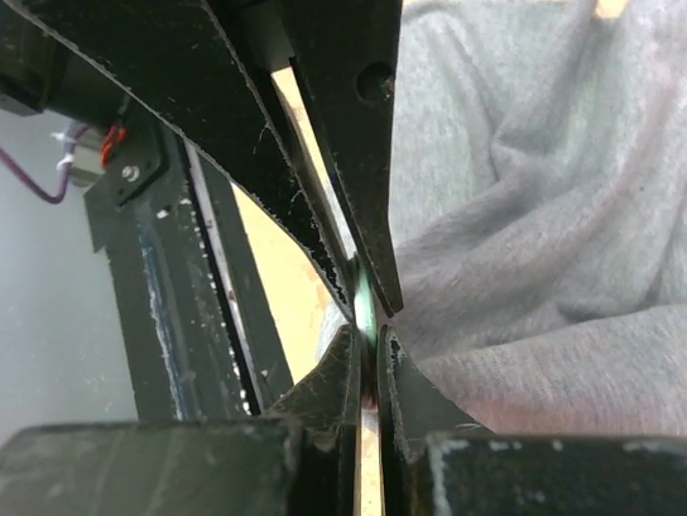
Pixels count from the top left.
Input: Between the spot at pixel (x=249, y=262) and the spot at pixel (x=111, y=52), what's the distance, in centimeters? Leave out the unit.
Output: 29.0
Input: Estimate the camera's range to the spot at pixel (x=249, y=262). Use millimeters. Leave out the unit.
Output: 361
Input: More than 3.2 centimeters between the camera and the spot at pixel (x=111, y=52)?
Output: yes
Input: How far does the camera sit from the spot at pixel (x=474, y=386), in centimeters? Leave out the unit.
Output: 14.8
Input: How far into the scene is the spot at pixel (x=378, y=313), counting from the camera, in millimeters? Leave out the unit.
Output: 143
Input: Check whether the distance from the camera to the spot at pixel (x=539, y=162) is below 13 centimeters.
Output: no
